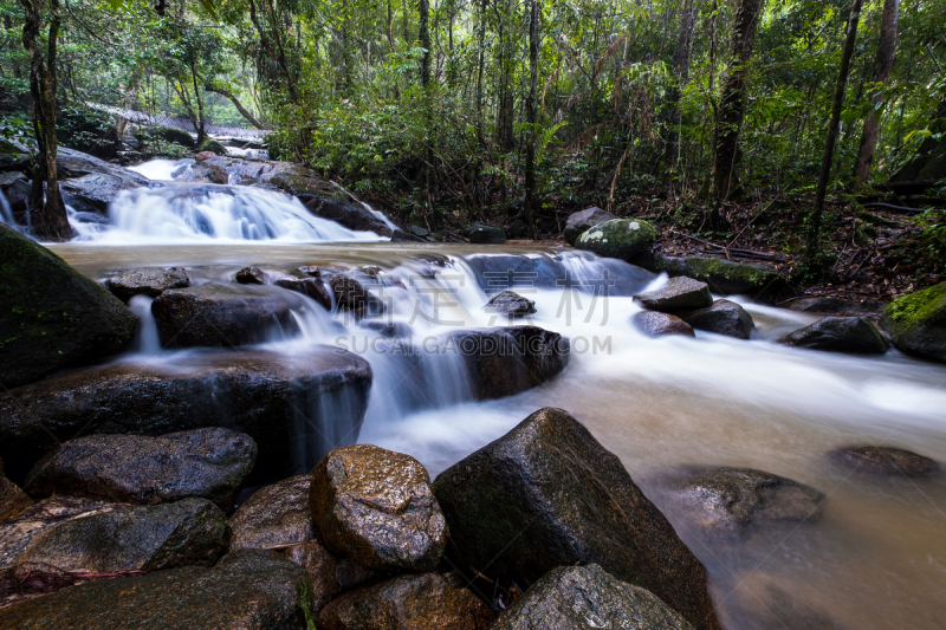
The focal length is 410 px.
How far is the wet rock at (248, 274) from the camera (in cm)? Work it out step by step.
Opposite edges: (233, 275), (267, 276)
True size: about 34.5 cm
Apparent size = sqrt((267 - 233)^2 + (276 - 275)^2) = 34 px
Depth = focal length * true size / apparent size = 410 * 34.5 / 34 = 416.0 cm
